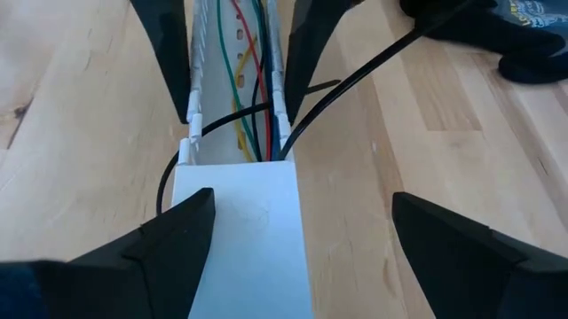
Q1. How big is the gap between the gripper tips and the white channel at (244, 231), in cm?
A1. The gap is 3 cm.

